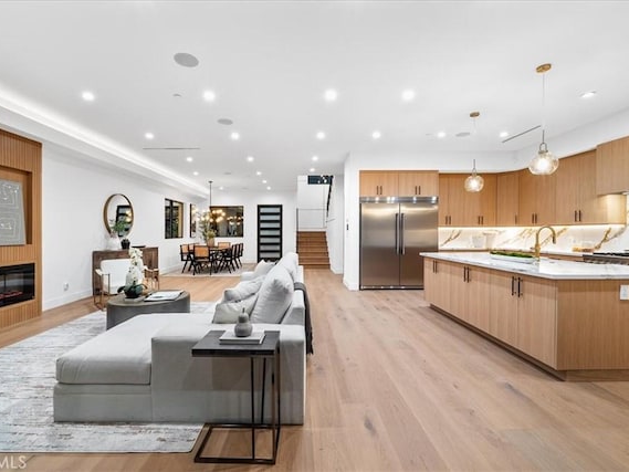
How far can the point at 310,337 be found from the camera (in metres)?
3.05

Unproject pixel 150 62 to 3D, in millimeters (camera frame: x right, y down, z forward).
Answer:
(-1689, -1790, 3128)

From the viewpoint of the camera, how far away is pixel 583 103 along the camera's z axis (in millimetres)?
4257

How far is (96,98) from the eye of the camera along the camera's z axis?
13.0 feet

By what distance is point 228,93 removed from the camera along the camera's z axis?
3851mm

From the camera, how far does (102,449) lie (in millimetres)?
1802

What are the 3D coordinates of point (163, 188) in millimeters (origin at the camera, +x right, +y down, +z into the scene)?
(-4615, -1446, 9237)

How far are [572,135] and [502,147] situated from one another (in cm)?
117

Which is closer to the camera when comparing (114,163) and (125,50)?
(125,50)

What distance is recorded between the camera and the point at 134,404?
2.05m

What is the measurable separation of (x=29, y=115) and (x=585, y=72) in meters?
7.07

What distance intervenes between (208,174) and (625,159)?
29.5 feet

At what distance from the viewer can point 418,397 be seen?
2.44 meters

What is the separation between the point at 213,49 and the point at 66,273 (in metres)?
4.95

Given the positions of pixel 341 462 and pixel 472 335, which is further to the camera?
pixel 472 335

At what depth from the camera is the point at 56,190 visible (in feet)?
17.2

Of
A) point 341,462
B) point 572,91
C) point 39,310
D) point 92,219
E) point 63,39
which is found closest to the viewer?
point 341,462

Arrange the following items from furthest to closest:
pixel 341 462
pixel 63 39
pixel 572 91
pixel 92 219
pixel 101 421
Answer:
pixel 92 219
pixel 572 91
pixel 63 39
pixel 101 421
pixel 341 462

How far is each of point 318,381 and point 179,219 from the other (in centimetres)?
959

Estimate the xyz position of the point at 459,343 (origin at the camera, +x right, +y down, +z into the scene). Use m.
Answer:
(1.70, 1.26, 3.62)

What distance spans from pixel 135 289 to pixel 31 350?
1177mm

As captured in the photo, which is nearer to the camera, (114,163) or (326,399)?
(326,399)

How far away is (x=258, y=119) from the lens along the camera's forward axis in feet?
15.6
